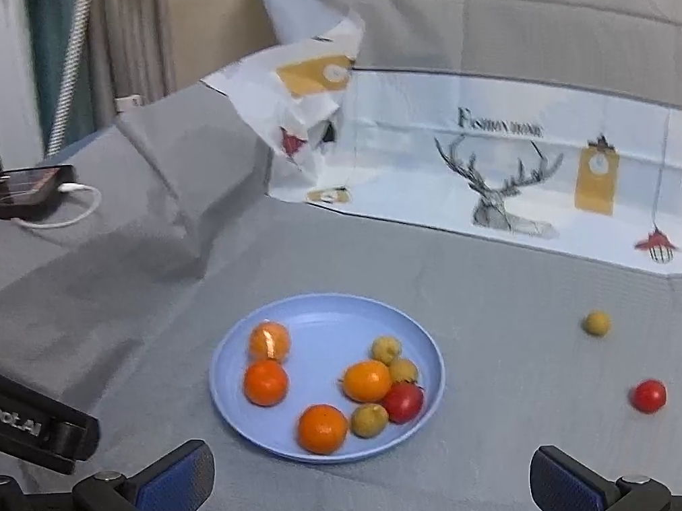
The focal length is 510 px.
(1) Which is at a greater distance from the camera, the phone or the printed deer-pattern sheet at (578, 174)?
Solution: Looks like the printed deer-pattern sheet.
(2) Is it the loose yellow-green fruit or the loose red tomato that's closer to the camera?
Solution: Should be the loose red tomato.
(3) How broad is the blue plate?
Solution: roughly 194mm
(4) Based on this photo, what's the distance between the phone at (3, 191) and the loose red tomato at (647, 395)?
Solution: My estimate is 620mm.
